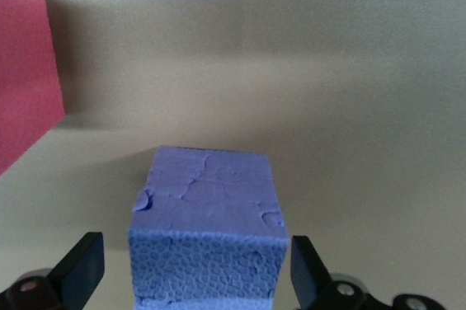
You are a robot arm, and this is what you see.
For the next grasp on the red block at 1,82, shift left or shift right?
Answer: Confirmed: left.
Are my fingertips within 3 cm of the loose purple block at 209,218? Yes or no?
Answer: No.
